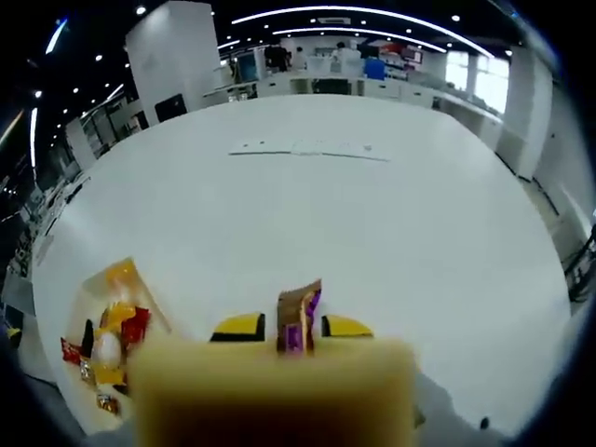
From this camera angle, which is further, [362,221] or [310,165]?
[310,165]

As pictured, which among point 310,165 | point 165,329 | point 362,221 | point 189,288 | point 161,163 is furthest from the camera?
point 161,163

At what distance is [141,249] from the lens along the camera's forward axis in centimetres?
20.6

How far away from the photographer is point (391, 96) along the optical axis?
58.09 inches

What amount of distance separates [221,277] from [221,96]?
3.373m

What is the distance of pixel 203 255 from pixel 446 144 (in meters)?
0.539

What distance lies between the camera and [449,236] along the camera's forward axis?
0.173 metres

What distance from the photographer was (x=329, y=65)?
149.0 cm

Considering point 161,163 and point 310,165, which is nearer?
point 310,165

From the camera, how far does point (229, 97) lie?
8.724ft

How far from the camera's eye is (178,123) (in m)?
0.712

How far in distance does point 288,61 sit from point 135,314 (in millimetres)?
4864

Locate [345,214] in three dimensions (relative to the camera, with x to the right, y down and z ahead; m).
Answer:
(0.057, -0.016, 0.210)

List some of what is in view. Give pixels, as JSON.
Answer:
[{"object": "brown-purple snack packet", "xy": [299, 317]}]

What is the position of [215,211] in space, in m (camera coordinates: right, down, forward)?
(-0.099, -0.022, 0.235)

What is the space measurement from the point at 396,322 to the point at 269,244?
5.40 inches

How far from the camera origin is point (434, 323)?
119 mm

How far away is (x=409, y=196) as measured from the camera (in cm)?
22.0
